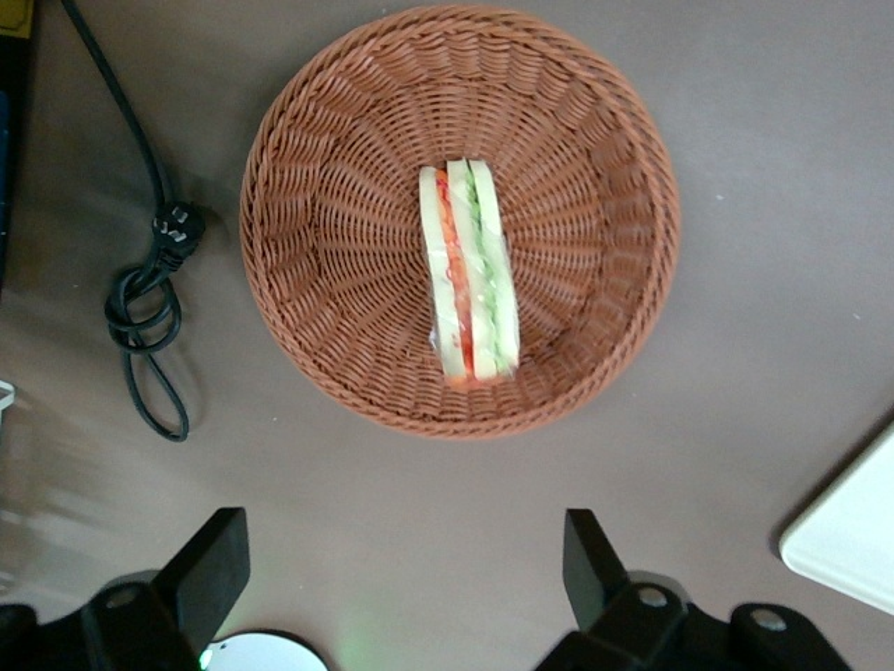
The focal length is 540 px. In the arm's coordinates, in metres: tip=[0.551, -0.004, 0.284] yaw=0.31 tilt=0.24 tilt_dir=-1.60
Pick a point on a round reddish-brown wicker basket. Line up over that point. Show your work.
Round reddish-brown wicker basket: pixel (301, 140)
Going straight down, the gripper lands at: (451, 317)
Error right in the image ~ -0.105 m
Error up in the image ~ 0.099 m
Image right, in the arm's axes = (cos(yaw), sin(yaw)) = (cos(0.31), sin(0.31)) = (0.952, 0.305)
Image up, in the arm's axes = (-sin(yaw), cos(yaw)) = (-0.305, 0.952)
Move = error right * image right + error up * image up = -0.105 * (0.952, 0.305) + 0.099 * (-0.305, 0.952) = (-0.130, 0.062) m
New position = tip + move = (0.551, -0.004) + (-0.130, 0.062) = (0.421, 0.058) m
Distance to move = sqrt((-0.130)**2 + 0.062**2) = 0.144 m
Lined up to begin with (within 0.02 m)? 0.144 >= 0.02, so no
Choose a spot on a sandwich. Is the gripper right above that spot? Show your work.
Sandwich: pixel (467, 274)
Going straight down, the gripper lands at: (451, 317)
Error right in the image ~ 0.009 m
Error up in the image ~ 0.021 m
Image right, in the arm's axes = (cos(yaw), sin(yaw)) = (cos(0.31), sin(0.31)) = (0.952, 0.305)
Image up, in the arm's axes = (-sin(yaw), cos(yaw)) = (-0.305, 0.952)
Move = error right * image right + error up * image up = 0.009 * (0.952, 0.305) + 0.021 * (-0.305, 0.952) = (0.002, 0.023) m
New position = tip + move = (0.551, -0.004) + (0.002, 0.023) = (0.553, 0.019) m
Distance to move = sqrt(0.002**2 + 0.023**2) = 0.023 m
Lined up (within 0.02 m)? 0.023 >= 0.02, so no
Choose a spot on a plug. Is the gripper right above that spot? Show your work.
Plug: pixel (178, 229)
Going straight down, the gripper lands at: (451, 317)
Error right in the image ~ -0.206 m
Error up in the image ~ 0.038 m
Image right, in the arm's axes = (cos(yaw), sin(yaw)) = (cos(0.31), sin(0.31)) = (0.952, 0.305)
Image up, in the arm's axes = (-sin(yaw), cos(yaw)) = (-0.305, 0.952)
Move = error right * image right + error up * image up = -0.206 * (0.952, 0.305) + 0.038 * (-0.305, 0.952) = (-0.208, -0.027) m
New position = tip + move = (0.551, -0.004) + (-0.208, -0.027) = (0.343, -0.031) m
Distance to move = sqrt((-0.208)**2 + (-0.027)**2) = 0.210 m
Lined up (within 0.02 m)? 0.210 >= 0.02, so no
